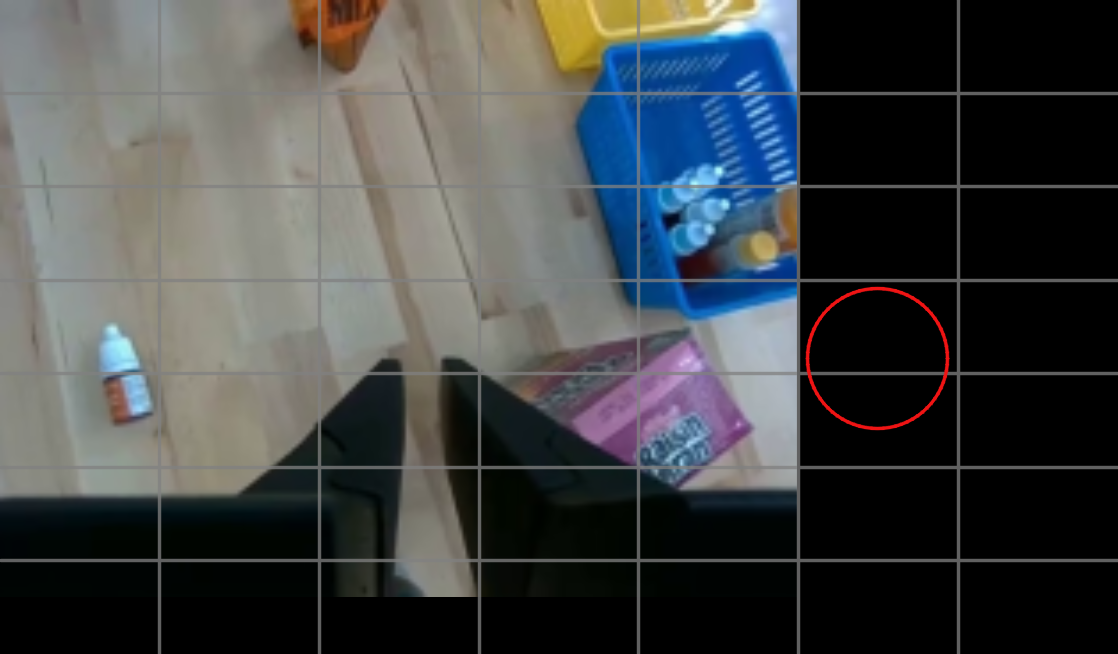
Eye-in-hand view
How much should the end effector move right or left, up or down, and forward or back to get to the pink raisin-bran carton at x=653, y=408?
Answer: 81 millimeters to the right, 43 millimeters down and 62 millimeters forward.
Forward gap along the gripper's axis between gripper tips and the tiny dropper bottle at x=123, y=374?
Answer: 131 millimeters.
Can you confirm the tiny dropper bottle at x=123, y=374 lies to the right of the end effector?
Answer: No.
